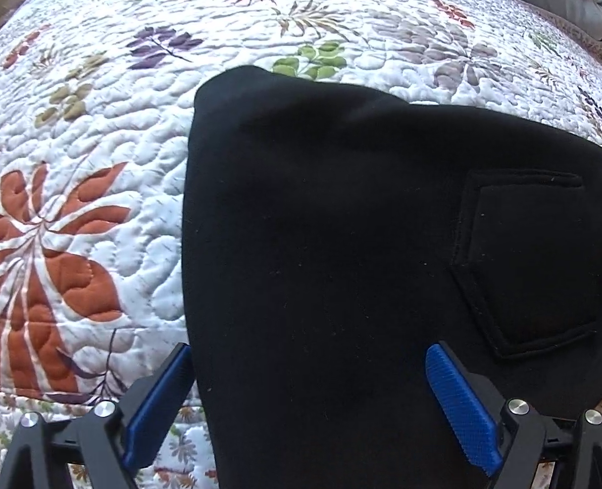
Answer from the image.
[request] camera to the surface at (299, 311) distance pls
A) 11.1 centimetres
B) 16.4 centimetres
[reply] A
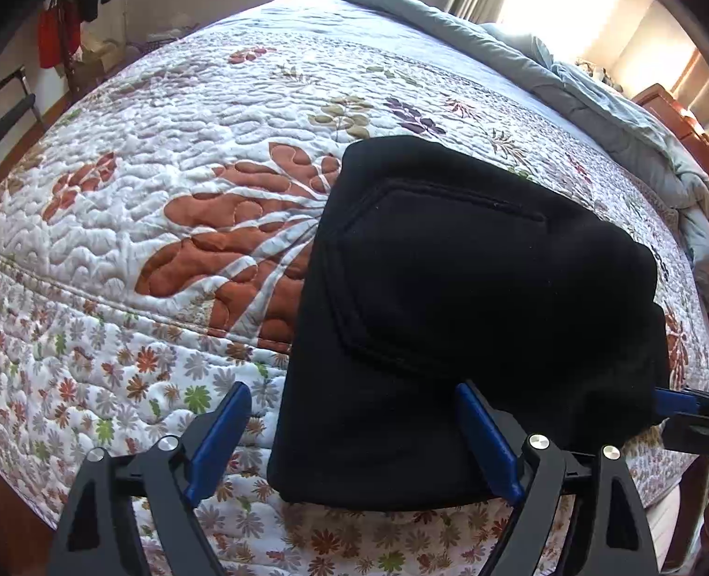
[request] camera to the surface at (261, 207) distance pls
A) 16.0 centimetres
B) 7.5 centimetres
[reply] A
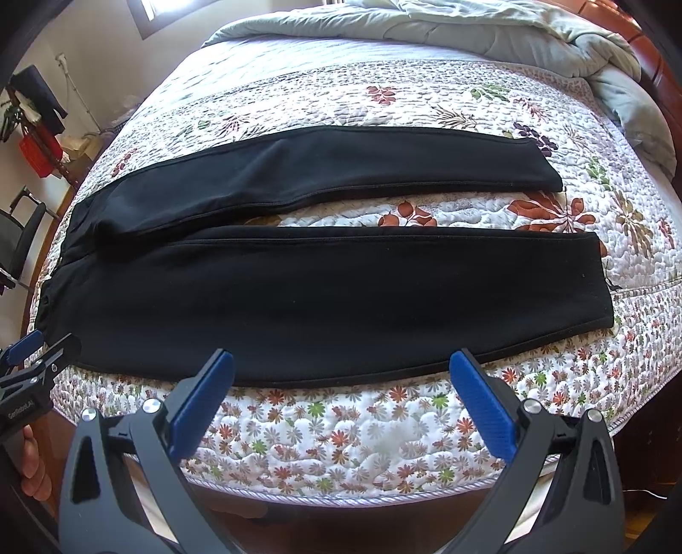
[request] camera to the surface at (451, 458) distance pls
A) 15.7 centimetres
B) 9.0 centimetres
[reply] A
